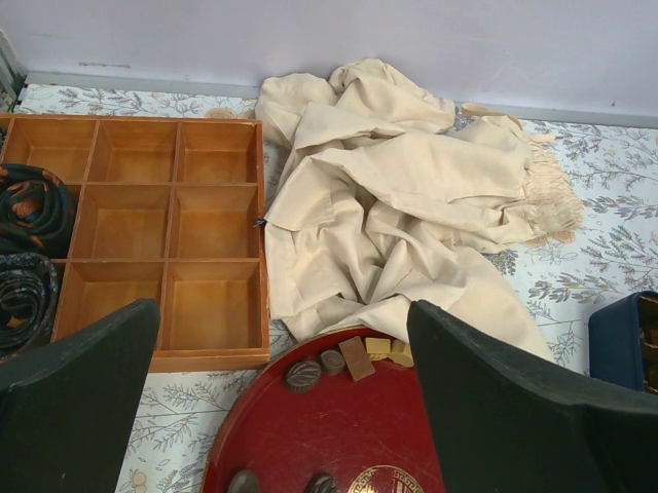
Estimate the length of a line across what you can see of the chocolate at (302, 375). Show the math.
Physical size: about 3.4 cm
Edges: (288, 390), (316, 362)
Apparent size = sqrt((316 - 288)^2 + (390 - 362)^2) = 40 px
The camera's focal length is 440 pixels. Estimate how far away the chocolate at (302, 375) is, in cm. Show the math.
Depth = focal length * physical size / apparent size = 440 * 3.4 / 40 = 37.4 cm
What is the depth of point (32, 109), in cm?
52.1
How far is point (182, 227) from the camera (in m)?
0.456
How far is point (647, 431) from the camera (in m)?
0.051
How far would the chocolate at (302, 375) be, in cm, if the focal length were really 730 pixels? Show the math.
Depth = focal length * physical size / apparent size = 730 * 3.4 / 40 = 62.0 cm
